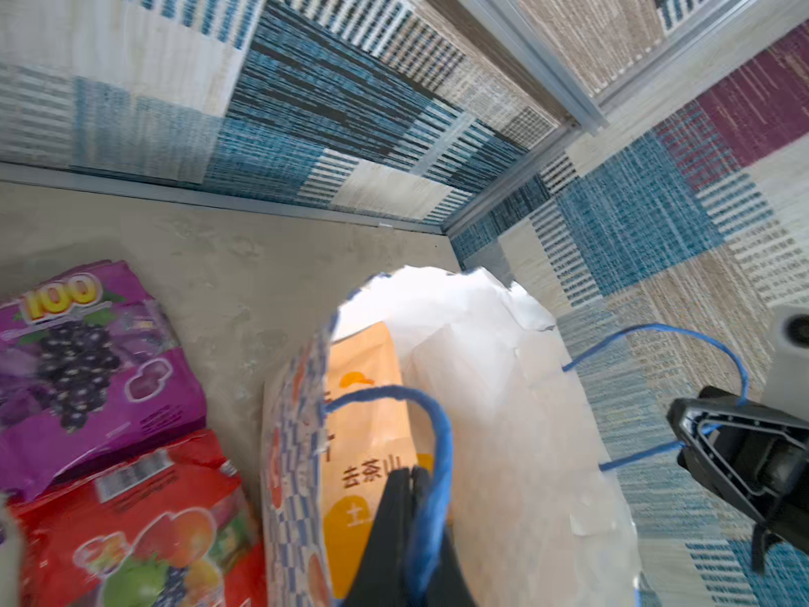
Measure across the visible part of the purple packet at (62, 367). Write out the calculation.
True span ~ 14.1 cm
Endpoints: (35, 287), (97, 466)
Span in the image = sqrt((97 - 35)**2 + (466 - 287)**2) = 189 px
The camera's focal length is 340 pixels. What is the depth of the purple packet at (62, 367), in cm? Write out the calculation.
Depth = focal length * true span / span in the image = 340 * 14.1 / 189 = 25.4 cm
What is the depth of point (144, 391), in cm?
29.0
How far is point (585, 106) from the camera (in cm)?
53.5
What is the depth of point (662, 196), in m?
0.581
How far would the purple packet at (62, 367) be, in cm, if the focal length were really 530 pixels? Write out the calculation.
Depth = focal length * true span / span in the image = 530 * 14.1 / 189 = 39.5 cm
